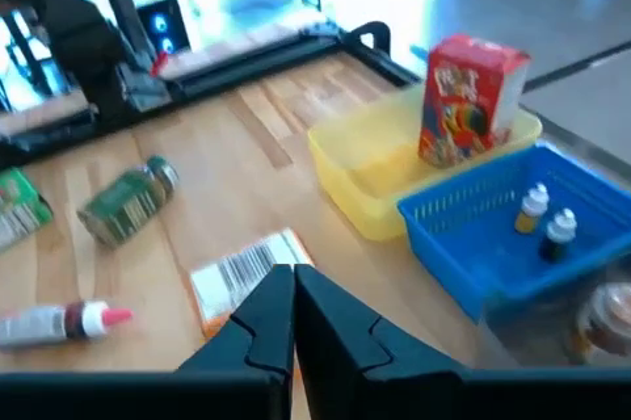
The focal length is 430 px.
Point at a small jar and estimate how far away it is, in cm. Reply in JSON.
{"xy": [622, 326], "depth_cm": 25.5}
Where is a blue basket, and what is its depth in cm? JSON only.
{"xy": [482, 260], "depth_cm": 36.7}
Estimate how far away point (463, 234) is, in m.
0.39
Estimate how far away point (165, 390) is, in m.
0.04
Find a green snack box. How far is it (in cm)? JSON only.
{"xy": [1, 210], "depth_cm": 47.1}
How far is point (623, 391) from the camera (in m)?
0.04
